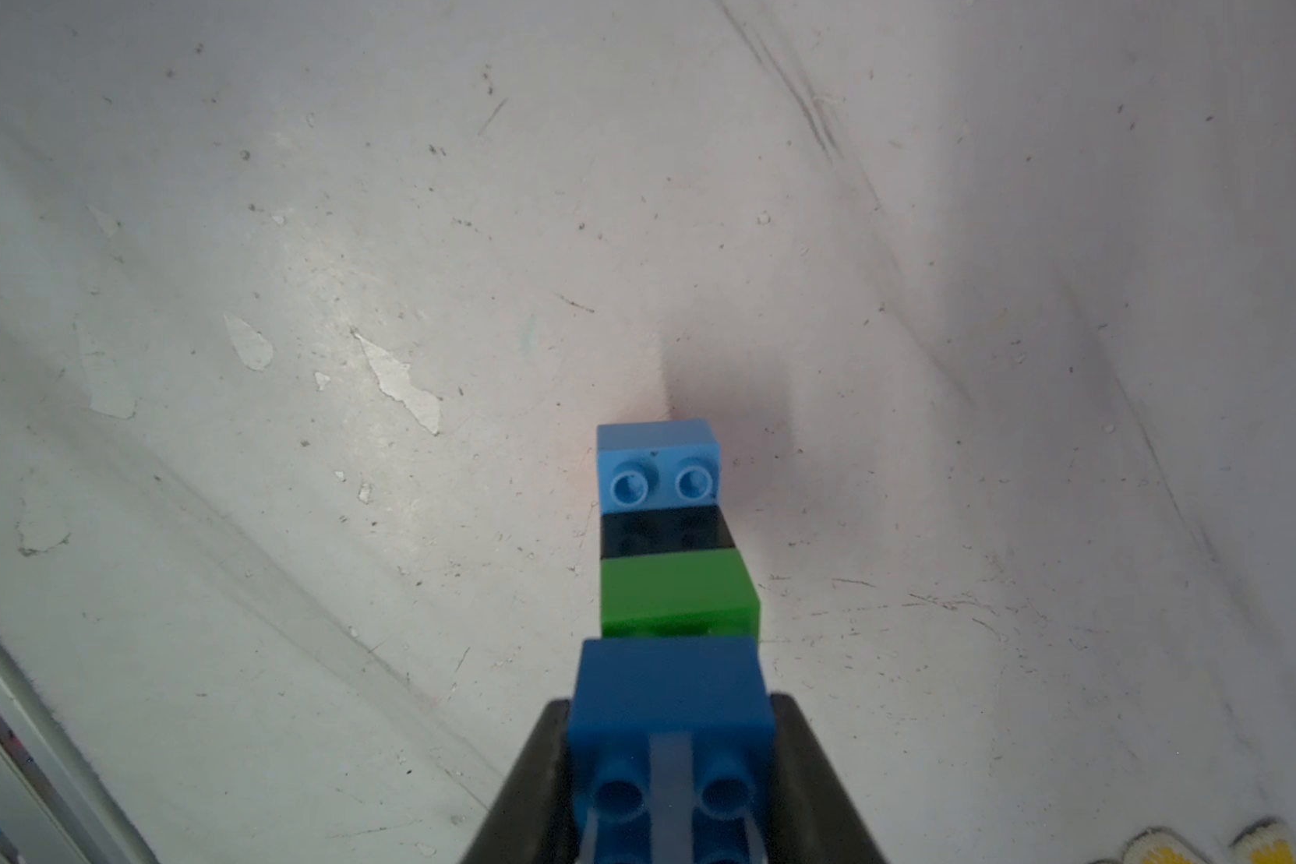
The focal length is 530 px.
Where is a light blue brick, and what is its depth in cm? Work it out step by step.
Location: (655, 461)
Opposite edges: (598, 469), (719, 462)
Size in pixels = √((719 - 598)² + (469 - 462)²) = 121 px
True size ≈ 3.1 cm
Distance = focal length · true size / size in pixels = 530 · 3.1 / 121 = 13.6 cm
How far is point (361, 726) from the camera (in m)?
0.220
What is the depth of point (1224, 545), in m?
0.238
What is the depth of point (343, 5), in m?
0.143
